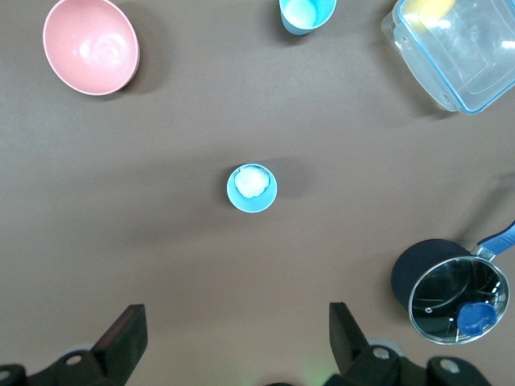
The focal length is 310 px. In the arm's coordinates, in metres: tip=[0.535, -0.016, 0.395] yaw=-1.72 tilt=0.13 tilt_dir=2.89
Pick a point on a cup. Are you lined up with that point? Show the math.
Cup: at (249, 204)
Spot straight below the gripper: (253, 173)
Offset right in the picture: about -0.007 m
Offset up in the picture: about -0.053 m
Picture right, in the arm's axes = (cos(yaw), sin(yaw)) = (cos(-1.72), sin(-1.72)) = (-0.149, -0.989)
Picture up, in the arm's axes = (-sin(yaw), cos(yaw)) = (0.989, -0.149)
Move = offset right * picture right + offset up * picture up = -0.007 * (-0.149, -0.989) + (-0.053) * (0.989, -0.149) = (-0.051, 0.015) m
Target = tip + move = (0.535, -0.016) + (-0.051, 0.015) = (0.484, -0.001) m
Distance to move = sqrt((-0.051)^2 + 0.015^2) = 0.053 m
Lined up (within 0.02 m)? 0.053 >= 0.02, so no
